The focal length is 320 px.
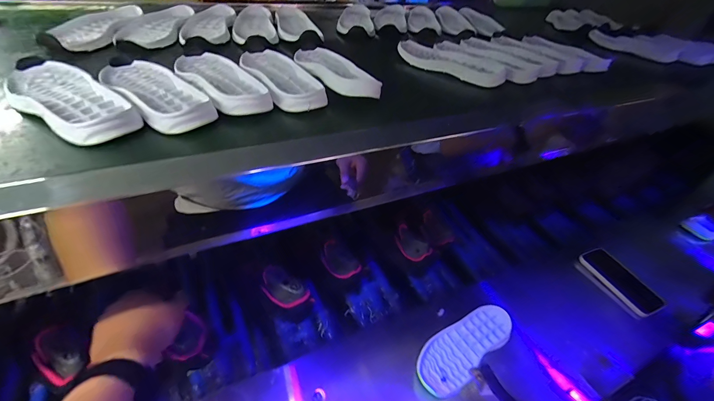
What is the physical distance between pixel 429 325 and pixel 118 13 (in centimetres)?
87.6

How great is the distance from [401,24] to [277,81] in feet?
1.679

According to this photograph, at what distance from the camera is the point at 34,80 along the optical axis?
1.271 ft

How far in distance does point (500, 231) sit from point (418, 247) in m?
0.294

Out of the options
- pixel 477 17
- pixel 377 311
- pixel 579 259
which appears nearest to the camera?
pixel 377 311

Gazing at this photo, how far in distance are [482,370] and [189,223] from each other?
907 millimetres

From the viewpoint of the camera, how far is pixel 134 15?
0.611 m

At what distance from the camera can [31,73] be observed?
0.393 m

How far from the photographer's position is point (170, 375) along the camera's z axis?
0.482m

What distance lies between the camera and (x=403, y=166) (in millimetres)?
896

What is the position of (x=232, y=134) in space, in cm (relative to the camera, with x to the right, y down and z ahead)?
(-15.0, -8.0, 38.2)

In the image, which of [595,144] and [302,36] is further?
[595,144]

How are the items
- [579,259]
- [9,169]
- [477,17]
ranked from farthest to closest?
1. [477,17]
2. [579,259]
3. [9,169]

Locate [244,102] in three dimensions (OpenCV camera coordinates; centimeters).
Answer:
(-13.4, -11.6, 37.6)

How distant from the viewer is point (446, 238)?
71.5 cm

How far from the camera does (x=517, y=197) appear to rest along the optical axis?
0.860 m

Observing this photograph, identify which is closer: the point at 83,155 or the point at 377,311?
the point at 83,155

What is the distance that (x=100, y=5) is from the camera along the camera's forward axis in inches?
27.17

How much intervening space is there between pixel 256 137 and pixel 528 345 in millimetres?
1121

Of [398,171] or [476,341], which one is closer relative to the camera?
[476,341]

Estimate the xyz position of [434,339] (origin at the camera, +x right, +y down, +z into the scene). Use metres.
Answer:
(0.132, 0.236, 0.537)

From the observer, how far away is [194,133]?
355 mm

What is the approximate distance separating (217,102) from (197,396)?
436mm
